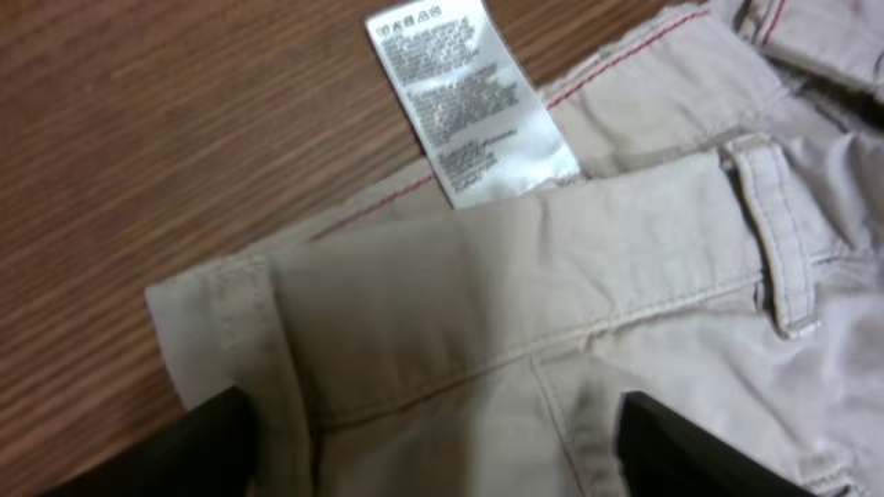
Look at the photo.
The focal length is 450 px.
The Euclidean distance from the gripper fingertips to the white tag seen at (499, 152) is 3 in.
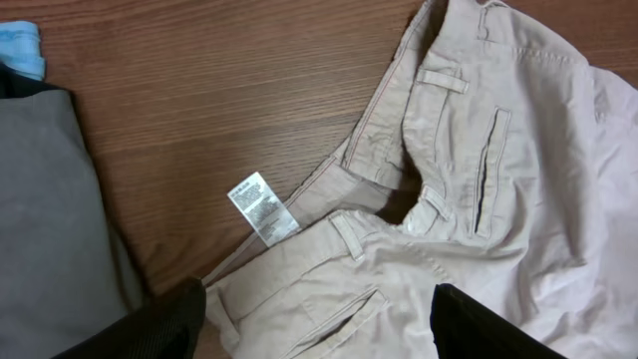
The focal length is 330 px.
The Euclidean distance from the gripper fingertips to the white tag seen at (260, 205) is 9 in.
